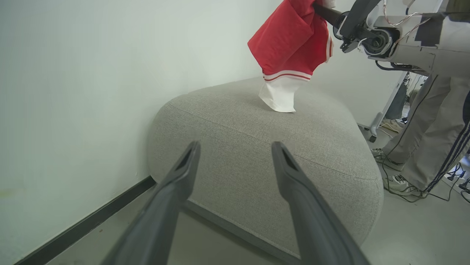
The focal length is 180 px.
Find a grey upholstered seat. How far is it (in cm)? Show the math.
Pixel: (257, 155)
Edge pixels: (166, 103), (377, 217)
Span in the image = √((377 − 166)² + (217 − 103)²) = 240 px
Physical span ≈ 51.6 cm
Distance from the camera = focal length × physical span / span in the image = 180 × 51.6 / 240 = 38.7 cm
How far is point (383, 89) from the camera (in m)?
1.478
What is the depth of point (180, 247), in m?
0.460
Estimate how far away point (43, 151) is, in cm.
29.1
